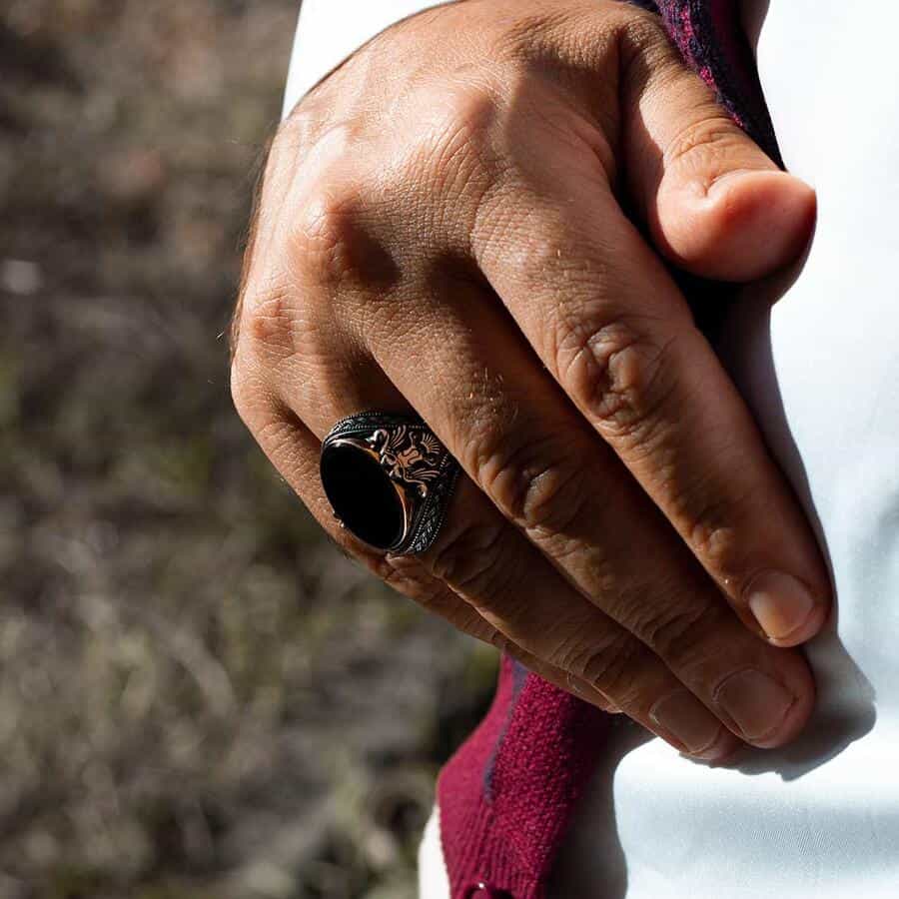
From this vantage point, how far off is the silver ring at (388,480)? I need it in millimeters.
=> Roughly 284 mm
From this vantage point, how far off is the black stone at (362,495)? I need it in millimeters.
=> Roughly 295 mm
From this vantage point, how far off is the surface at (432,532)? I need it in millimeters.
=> Roughly 290 mm
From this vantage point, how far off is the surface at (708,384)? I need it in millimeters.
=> Roughly 261 mm
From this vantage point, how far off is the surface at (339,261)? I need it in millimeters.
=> Roughly 282 mm
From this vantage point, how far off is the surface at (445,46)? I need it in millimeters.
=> Roughly 286 mm
